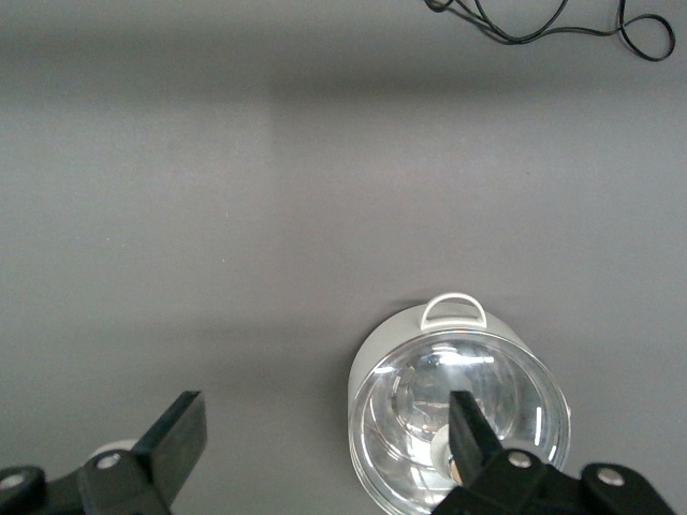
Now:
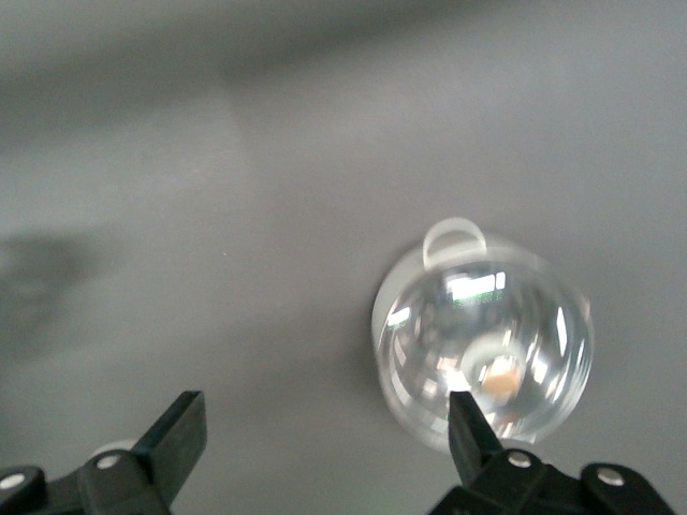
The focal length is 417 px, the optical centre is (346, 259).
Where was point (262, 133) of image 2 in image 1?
[293, 153]
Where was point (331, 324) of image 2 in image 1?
[310, 358]
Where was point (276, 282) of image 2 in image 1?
[266, 302]
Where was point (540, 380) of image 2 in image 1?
hidden
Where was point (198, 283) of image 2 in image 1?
[187, 283]
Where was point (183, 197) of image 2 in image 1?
[197, 194]
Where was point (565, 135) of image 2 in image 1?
[583, 234]
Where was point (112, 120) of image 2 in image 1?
[149, 101]
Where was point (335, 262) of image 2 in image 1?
[331, 297]
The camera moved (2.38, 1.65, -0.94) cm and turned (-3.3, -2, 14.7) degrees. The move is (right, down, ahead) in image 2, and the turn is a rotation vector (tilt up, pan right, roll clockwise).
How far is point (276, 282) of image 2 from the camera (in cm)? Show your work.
Match in image 1: (266, 302)
Lens distortion: small
Corrected for the turn = (266, 302) rotated by (3.3, 2, -14.7) degrees = (292, 295)
Shift in x = 292 - 276 = 16 px
Pixels from centre = 292 - 346 = -54 px
Depth = (focal length × move right - pixels from centre × move ahead) / shift = (417 × 2.38 - (-54) × (-0.94)) / 16 = (992.46 - 50.76) / 16 = 941.7 / 16 = 58.9 cm
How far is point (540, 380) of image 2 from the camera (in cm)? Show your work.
Match in image 1: hidden, so can't triangulate
Depth by eye ≈ 51.2 cm
